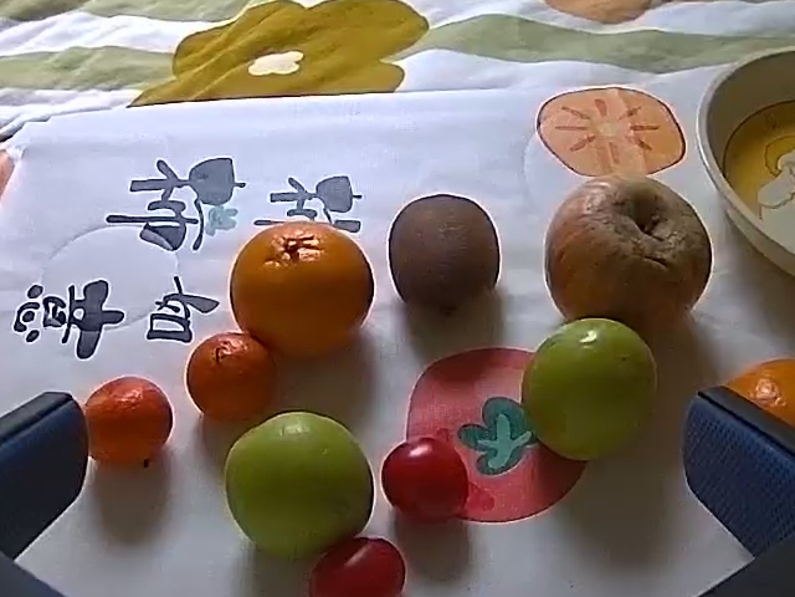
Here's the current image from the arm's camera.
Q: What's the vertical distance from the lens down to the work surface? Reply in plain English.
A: The camera is at 31.5 centimeters.
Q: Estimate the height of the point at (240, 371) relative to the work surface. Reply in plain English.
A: Its height is 2.6 centimeters.
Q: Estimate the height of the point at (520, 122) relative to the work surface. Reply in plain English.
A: Its height is 0.0 centimeters.
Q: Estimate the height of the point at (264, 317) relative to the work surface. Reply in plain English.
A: It's 3.1 centimeters up.
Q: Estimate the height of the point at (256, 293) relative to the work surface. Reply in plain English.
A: Its height is 3.8 centimeters.
